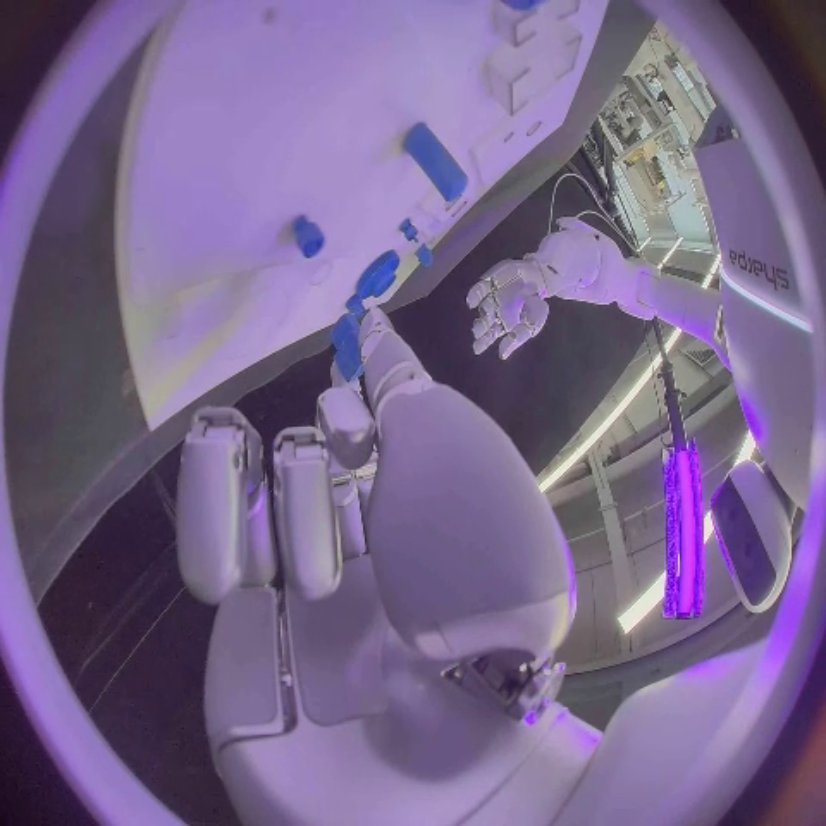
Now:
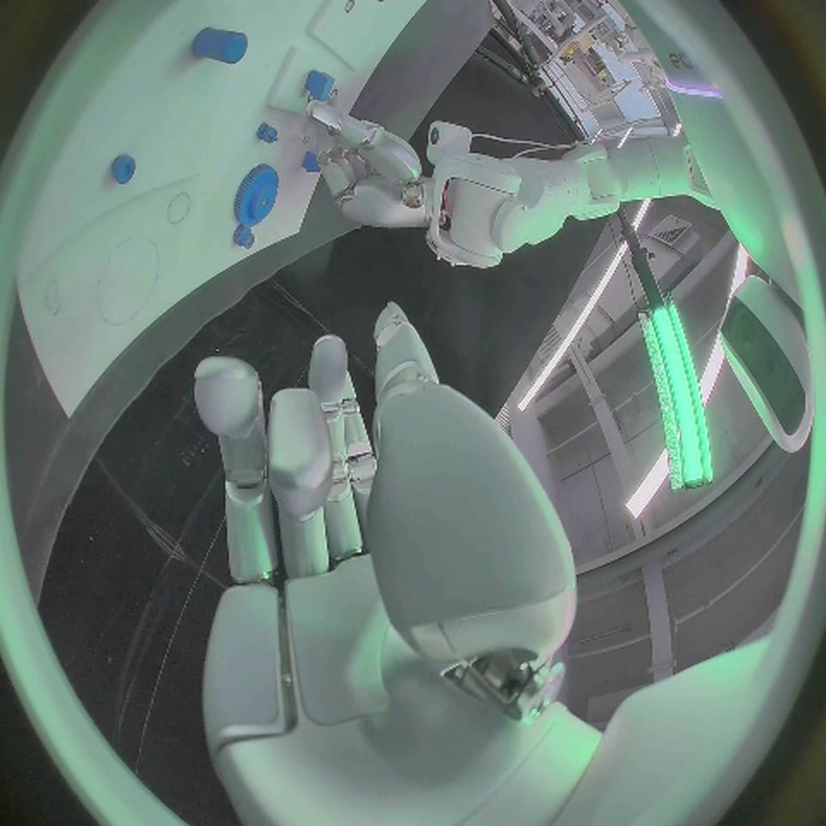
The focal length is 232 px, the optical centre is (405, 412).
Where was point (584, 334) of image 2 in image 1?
[606, 438]
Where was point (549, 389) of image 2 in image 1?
[564, 483]
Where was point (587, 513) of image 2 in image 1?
[579, 616]
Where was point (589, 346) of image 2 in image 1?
[608, 451]
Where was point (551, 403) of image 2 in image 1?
[563, 497]
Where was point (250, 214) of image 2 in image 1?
[371, 289]
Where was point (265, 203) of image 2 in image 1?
[384, 283]
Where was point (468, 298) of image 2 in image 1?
[508, 385]
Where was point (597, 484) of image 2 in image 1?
[594, 589]
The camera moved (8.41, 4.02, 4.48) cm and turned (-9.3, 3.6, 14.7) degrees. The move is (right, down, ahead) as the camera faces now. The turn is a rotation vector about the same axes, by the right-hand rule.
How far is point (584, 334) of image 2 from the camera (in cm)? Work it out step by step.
Same point in image 1: (606, 438)
Lens distortion: too large to triangulate
Depth by eye ~ 262.1 cm
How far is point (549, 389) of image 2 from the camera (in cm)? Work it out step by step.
Same point in image 1: (564, 483)
Lens distortion: too large to triangulate
Depth by eye ~ 277.2 cm
